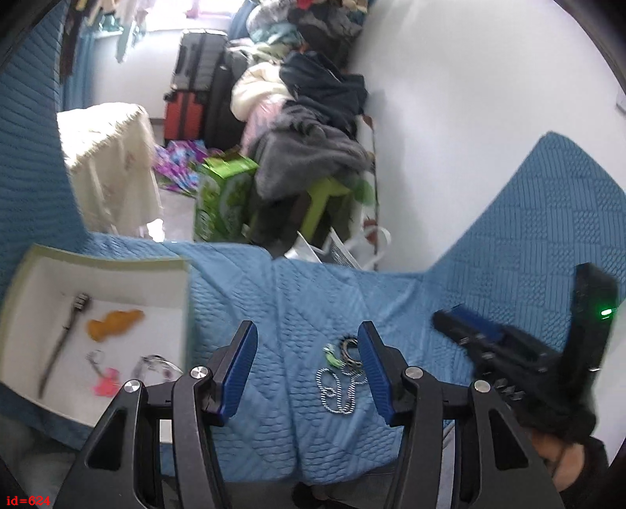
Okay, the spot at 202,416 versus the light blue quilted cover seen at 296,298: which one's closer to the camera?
I'd say the spot at 202,416.

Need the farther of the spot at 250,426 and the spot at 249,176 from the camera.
the spot at 249,176

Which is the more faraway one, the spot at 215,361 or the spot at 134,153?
The spot at 134,153, I'd say.

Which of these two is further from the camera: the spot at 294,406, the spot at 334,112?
Farther: the spot at 334,112

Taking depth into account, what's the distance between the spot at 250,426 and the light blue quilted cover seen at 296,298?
Around 20.6 centimeters, point to point.

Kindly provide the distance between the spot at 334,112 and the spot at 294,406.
approx 83.1 centimeters

